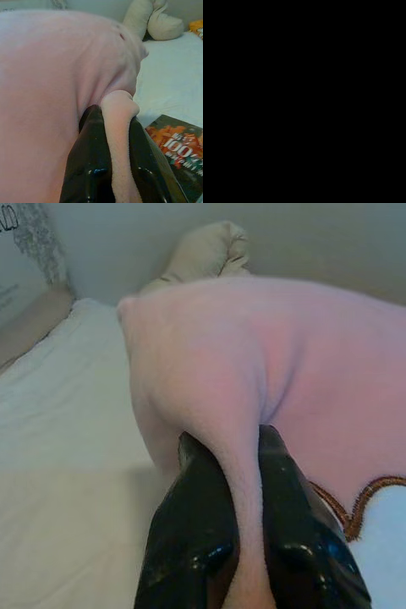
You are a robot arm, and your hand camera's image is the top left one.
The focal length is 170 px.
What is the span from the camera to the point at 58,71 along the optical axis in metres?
0.092

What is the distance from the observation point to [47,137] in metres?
0.077

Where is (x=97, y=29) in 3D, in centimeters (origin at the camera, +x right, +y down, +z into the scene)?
(-0.3, -5.4, 12.9)

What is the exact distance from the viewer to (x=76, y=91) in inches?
3.65

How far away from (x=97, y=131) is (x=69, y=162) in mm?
15

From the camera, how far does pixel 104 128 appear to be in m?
0.068

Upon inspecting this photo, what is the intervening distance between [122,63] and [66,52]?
39 mm

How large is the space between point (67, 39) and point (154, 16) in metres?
1.141

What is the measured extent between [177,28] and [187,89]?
0.662 m

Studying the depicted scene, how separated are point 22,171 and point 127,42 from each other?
125 mm

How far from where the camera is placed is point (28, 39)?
0.102m

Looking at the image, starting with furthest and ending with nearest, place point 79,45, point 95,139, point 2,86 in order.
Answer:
point 79,45 > point 2,86 > point 95,139

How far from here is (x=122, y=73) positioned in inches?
4.60

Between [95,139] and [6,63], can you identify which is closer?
[95,139]

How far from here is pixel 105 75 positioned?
0.104 m

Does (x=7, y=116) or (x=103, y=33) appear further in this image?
(x=103, y=33)

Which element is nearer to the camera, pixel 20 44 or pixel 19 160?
pixel 19 160

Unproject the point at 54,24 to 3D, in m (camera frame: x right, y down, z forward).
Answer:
(-0.032, -0.053, 0.117)

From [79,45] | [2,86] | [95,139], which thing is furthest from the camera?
[79,45]

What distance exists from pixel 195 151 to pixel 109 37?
0.295m

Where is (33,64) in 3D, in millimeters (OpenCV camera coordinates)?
(-37, -20, 91)

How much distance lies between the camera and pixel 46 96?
0.276ft

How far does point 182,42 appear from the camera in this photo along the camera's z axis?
36.95 inches
